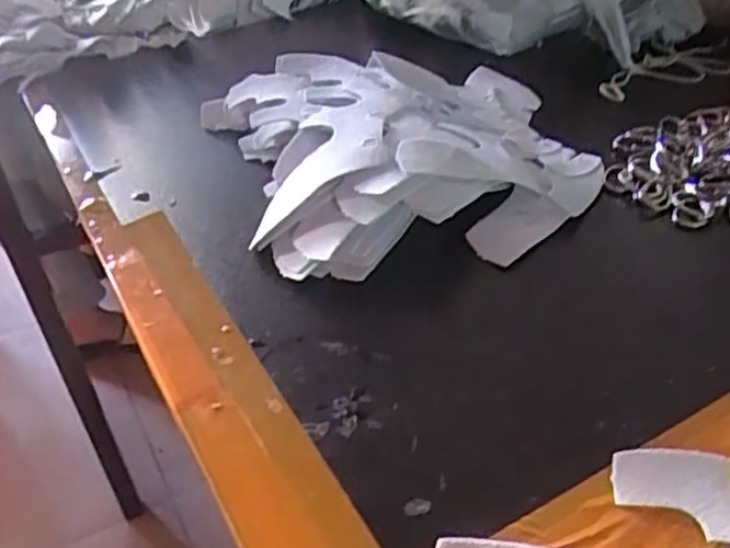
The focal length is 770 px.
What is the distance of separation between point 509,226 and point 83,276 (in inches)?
45.76

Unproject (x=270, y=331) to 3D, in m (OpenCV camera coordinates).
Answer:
(-0.048, 0.029, 0.394)

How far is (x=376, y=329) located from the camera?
389mm

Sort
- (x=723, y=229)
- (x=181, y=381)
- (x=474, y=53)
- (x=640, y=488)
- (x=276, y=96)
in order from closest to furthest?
1. (x=640, y=488)
2. (x=181, y=381)
3. (x=723, y=229)
4. (x=276, y=96)
5. (x=474, y=53)

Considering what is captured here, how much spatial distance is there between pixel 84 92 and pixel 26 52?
0.078m

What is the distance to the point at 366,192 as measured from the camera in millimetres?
418

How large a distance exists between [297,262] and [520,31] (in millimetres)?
320

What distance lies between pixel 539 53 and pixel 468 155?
0.215m

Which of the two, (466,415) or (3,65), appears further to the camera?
(3,65)

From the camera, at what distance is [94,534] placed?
117.8 cm

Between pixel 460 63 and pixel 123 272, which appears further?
pixel 460 63

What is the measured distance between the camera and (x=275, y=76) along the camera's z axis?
1.851 feet

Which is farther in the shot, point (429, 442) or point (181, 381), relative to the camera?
point (181, 381)

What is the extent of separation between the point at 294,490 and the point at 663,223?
267mm

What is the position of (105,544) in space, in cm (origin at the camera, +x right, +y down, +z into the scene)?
(-39.2, 40.9, 116.9)

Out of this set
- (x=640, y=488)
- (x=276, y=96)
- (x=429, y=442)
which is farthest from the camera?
(x=276, y=96)

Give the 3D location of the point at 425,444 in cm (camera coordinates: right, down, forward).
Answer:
(2.6, 7.2, 32.4)

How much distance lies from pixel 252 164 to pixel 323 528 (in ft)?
1.002

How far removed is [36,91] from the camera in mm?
681

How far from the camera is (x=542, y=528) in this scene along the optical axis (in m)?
0.289

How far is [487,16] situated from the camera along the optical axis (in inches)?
24.71

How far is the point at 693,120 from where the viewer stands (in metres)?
0.528

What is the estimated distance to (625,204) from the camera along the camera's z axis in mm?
462
